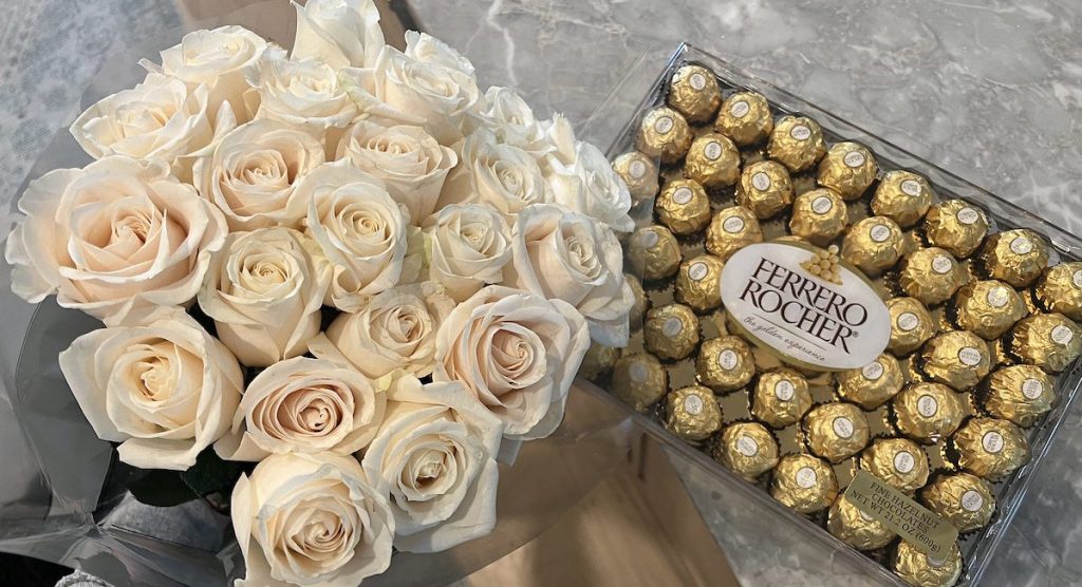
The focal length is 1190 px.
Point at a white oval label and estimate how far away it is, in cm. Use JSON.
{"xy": [805, 307], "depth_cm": 51.3}
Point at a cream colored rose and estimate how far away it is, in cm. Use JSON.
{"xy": [154, 389], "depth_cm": 33.8}
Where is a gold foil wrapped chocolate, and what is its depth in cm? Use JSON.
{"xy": [990, 448], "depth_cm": 48.8}
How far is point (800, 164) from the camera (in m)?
0.545
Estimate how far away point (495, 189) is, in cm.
36.8
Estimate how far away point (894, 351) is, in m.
0.513
